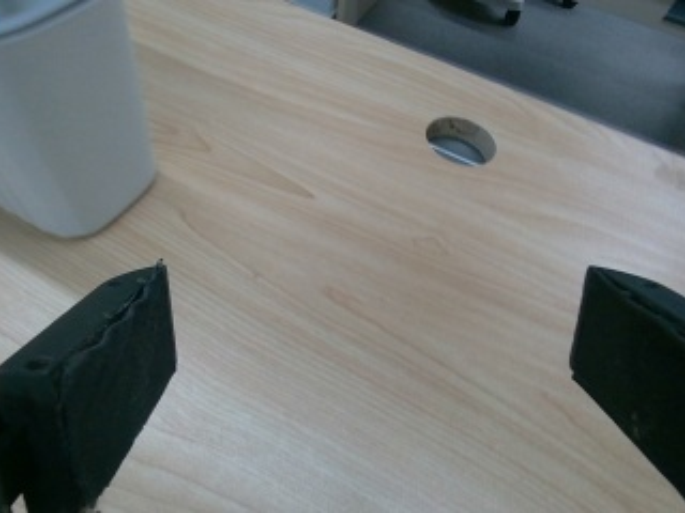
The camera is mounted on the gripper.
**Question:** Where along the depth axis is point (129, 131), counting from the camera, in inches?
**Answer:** 9 inches

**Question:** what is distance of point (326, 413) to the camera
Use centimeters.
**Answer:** 20 centimeters

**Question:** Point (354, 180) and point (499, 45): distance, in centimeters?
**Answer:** 154 centimeters

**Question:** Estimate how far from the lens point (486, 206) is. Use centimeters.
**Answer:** 29 centimeters

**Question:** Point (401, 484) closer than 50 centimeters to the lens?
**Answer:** yes

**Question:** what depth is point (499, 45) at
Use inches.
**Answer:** 62 inches

